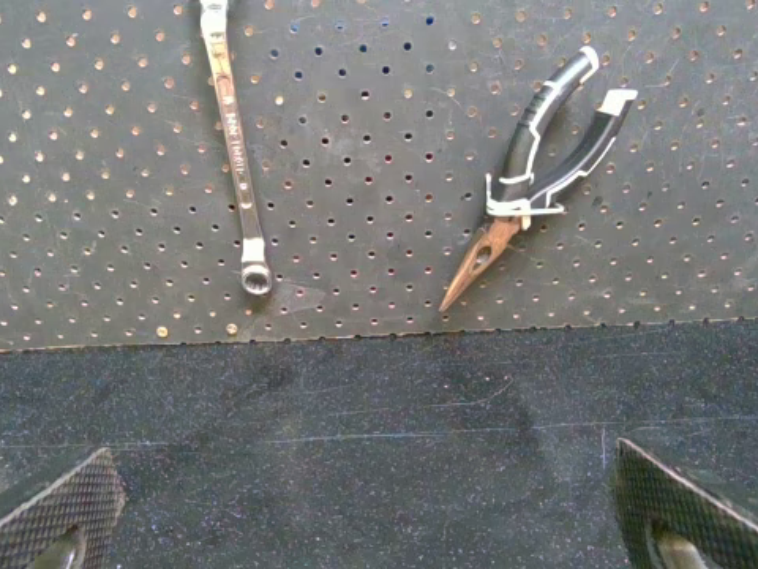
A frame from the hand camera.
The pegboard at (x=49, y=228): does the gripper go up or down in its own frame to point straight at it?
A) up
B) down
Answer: B) down
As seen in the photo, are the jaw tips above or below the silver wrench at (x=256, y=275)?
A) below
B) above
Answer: A) below
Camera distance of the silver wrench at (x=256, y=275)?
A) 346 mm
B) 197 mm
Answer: A) 346 mm
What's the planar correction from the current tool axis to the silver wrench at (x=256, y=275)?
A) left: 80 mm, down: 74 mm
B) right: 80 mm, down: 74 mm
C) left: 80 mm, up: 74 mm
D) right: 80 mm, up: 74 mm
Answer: A) left: 80 mm, down: 74 mm
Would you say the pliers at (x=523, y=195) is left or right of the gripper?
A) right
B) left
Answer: A) right
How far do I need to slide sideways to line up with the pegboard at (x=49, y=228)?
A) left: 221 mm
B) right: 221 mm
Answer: A) left: 221 mm
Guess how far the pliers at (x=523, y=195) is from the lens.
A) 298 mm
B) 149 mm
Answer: A) 298 mm
